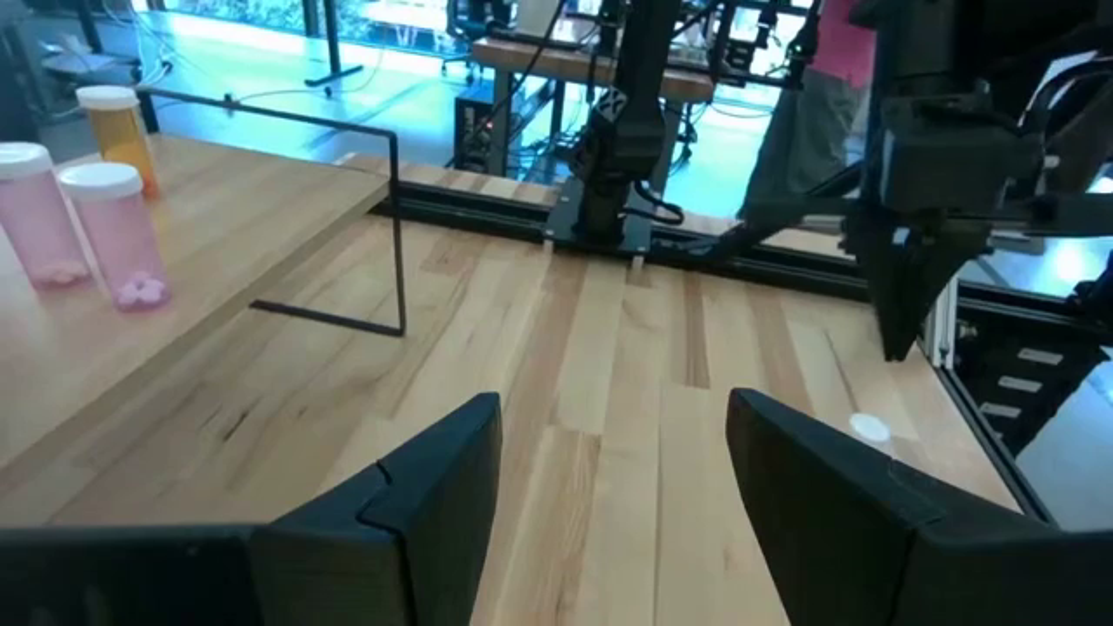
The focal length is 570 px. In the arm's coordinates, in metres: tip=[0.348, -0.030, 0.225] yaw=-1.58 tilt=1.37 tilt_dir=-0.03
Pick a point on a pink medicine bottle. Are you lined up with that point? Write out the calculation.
Pink medicine bottle: at (101, 185)
Going straight down, the gripper lands: below the picture
Error right in the picture ≈ -0.195 m
Error up in the picture ≈ 0.134 m
Picture right, in the arm's axes = (cos(yaw), sin(yaw)) = (cos(-1.58), sin(-1.58)) = (-0.009, -1.000)
Picture up, in the arm's axes = (-sin(yaw), cos(yaw)) = (1.000, -0.009)
Move = error right × picture right + error up × picture up = -0.195 × (-0.009, -1.000) + 0.134 × (1.000, -0.009) = (0.136, 0.194) m
Goal = tip + move = (0.348, -0.030) + (0.136, 0.194) = (0.484, 0.164) m
Length of the move = √(0.136² + 0.194²) = 0.237 m
Lined up (within 0.02 m)? 0.237 ≥ 0.02, so no
